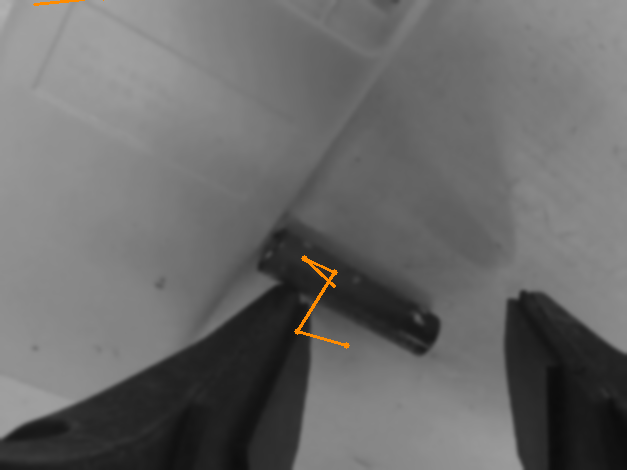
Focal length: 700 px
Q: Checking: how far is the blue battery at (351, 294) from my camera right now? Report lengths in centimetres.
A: 14.9 cm
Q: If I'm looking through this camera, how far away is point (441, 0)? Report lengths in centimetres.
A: 12.3 cm
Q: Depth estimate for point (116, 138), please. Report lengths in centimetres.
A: 12.3 cm
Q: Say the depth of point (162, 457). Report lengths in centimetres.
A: 7.0 cm
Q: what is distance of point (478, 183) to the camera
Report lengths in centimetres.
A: 14.3 cm
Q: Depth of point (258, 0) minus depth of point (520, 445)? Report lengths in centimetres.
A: -2.3 cm
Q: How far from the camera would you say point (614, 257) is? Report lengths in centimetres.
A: 15.1 cm
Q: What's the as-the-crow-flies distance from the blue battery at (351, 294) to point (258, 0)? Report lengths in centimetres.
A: 6.5 cm
